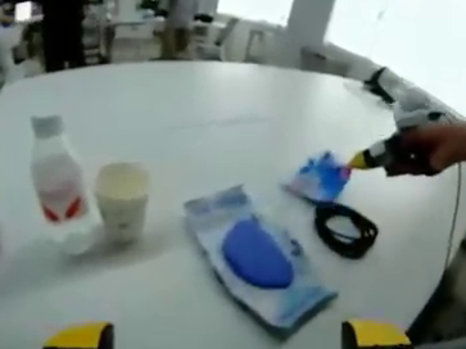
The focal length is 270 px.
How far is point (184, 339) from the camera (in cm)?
25.4
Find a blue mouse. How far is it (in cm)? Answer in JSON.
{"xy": [254, 257], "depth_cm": 33.9}
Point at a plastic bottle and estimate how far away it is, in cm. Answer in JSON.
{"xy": [54, 176], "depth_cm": 21.8}
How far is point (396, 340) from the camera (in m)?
0.082
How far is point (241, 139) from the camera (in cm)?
59.3
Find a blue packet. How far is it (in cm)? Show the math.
Position in the image: (322, 176)
Edges: (301, 165), (340, 193)
Size in pixels = sqrt((340 - 301)^2 + (193 - 165)^2) = 48 px
Physical size ≈ 9.4 cm
Depth = focal length * physical size / size in pixels = 270 * 9.4 / 48 = 52.9 cm
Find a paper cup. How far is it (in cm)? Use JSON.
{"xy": [121, 196], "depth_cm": 27.3}
